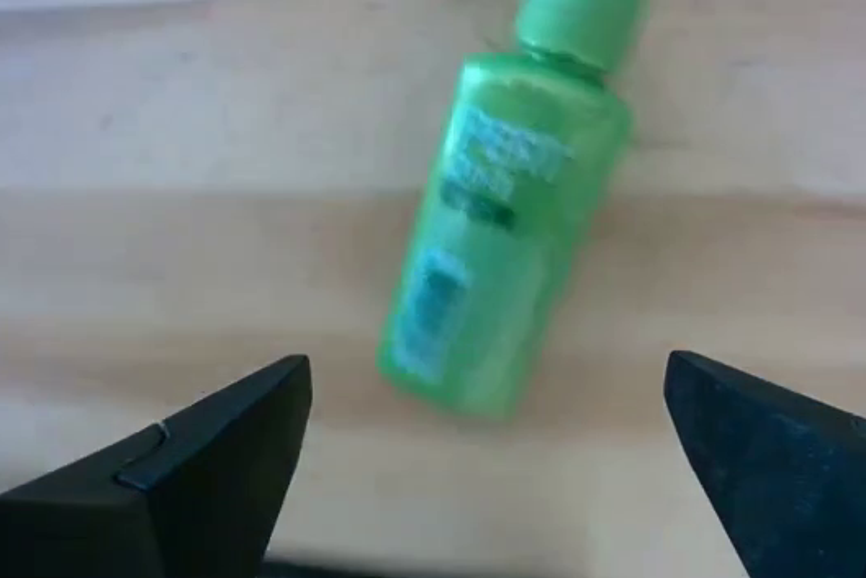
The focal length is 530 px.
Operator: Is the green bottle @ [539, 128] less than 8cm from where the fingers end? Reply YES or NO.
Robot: YES
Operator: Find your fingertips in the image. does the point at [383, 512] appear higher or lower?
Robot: lower
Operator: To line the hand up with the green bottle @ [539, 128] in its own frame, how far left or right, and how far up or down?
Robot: 0.7cm to the right / 5.0cm up
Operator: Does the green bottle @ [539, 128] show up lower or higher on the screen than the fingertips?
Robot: higher
